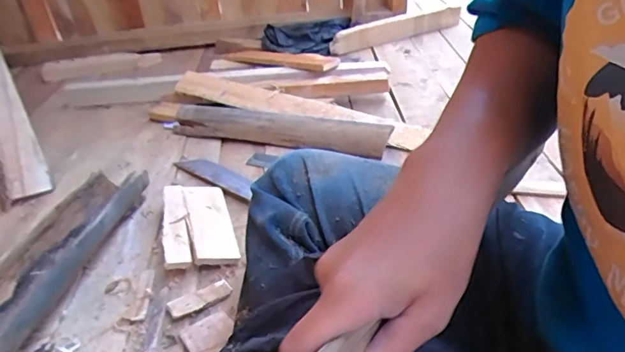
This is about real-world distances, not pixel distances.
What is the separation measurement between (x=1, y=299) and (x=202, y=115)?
496 millimetres

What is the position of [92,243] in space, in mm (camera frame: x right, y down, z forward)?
(-297, 91, 639)

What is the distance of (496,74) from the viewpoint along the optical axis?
31.7 cm

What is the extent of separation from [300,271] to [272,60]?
0.838 metres

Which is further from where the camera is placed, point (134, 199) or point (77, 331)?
point (134, 199)

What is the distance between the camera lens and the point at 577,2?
231 mm

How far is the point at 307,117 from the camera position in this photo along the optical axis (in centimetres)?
92.7

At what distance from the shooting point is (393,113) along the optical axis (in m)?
0.966

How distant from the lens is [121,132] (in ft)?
3.376

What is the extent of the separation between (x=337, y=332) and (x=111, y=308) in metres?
0.478

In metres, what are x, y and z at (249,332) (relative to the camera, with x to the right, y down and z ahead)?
(-0.052, 0.130, 0.391)

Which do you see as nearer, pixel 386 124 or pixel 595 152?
pixel 595 152

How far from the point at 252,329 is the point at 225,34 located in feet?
3.750

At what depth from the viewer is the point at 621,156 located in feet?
0.679

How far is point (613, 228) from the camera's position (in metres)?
0.223

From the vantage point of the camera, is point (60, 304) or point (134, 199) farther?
point (134, 199)

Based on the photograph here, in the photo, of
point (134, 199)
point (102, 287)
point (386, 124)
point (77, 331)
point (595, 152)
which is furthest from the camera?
point (386, 124)

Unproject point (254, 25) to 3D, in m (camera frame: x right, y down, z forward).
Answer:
(-0.174, -0.450, 1.411)

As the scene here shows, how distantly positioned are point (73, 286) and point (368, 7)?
1.057 m

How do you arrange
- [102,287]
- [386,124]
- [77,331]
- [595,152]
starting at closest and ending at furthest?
[595,152] < [77,331] < [102,287] < [386,124]

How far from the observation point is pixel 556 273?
312mm

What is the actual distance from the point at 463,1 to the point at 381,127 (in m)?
1.154

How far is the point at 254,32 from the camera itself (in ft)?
4.544
